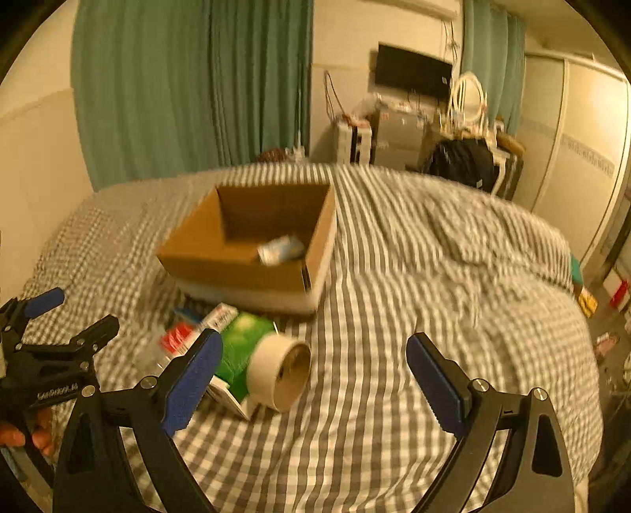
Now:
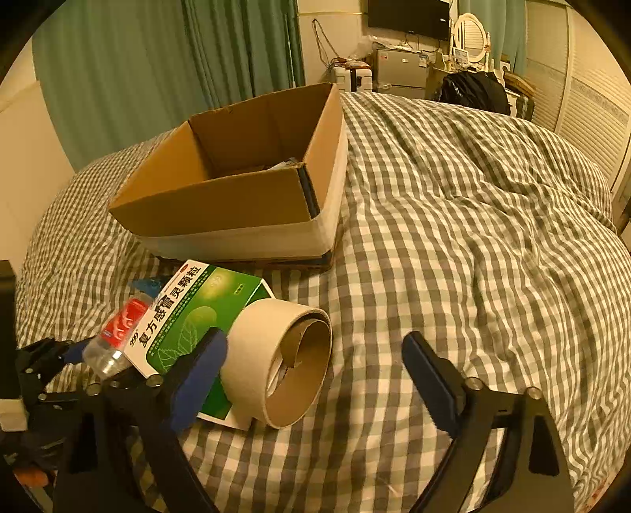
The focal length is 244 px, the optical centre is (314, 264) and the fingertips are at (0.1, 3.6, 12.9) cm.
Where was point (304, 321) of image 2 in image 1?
[296, 348]
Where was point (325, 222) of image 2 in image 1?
[313, 292]
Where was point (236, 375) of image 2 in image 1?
[255, 377]
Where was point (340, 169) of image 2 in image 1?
[328, 252]
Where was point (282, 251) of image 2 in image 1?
[283, 307]
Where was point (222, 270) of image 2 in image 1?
[247, 315]
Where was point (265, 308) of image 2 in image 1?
[273, 339]
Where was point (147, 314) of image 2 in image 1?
[193, 334]
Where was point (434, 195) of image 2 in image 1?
[397, 270]
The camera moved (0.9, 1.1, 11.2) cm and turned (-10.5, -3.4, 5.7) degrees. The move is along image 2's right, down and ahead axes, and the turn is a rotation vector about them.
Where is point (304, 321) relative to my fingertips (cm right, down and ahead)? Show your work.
Same point in image 1: (296, 348)
Lens distortion: too large to triangulate
Depth by eye: about 13.3 cm
Right of the camera = (x - centre x) * depth / focal length = (304 - 314) * 13.3 / 244 = -0.5 cm
Down from the camera = (y - centre y) * depth / focal length = (321 - 264) * 13.3 / 244 = 3.1 cm
Offset = (right, down, depth) - fingertips = (-0.5, 3.1, 13.3) - (0.1, 3.6, 12.9) = (-0.6, -0.5, 0.4) cm
Would the fingertips close on that exact spot? yes
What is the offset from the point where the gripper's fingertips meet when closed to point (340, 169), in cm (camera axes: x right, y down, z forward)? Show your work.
Same point in image 1: (328, 252)
Lens distortion: too large to triangulate
Depth by eye: about 22.6 cm
Right of the camera: about 2.6 cm
Down from the camera: about -9.3 cm
Offset = (right, down, depth) - fingertips = (2.6, -9.3, 22.6) - (0.1, 3.6, 12.9) = (2.5, -12.9, 9.7) cm
Would the fingertips close on that exact spot? no
